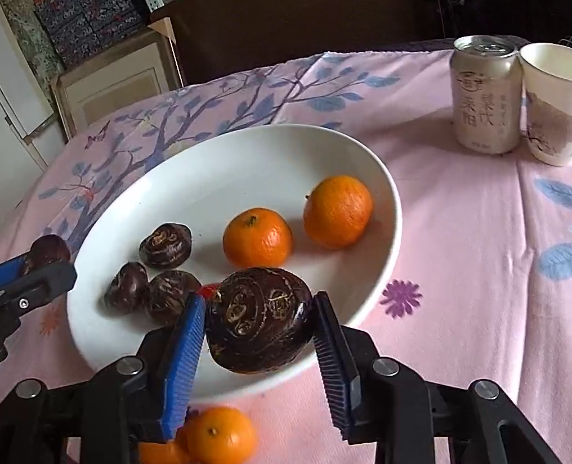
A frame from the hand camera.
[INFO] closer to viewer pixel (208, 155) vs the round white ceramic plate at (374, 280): the round white ceramic plate at (374, 280)
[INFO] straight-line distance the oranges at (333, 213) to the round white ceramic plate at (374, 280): 4.9 cm
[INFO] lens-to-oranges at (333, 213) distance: 20.5 cm
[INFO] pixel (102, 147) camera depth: 51.1 cm
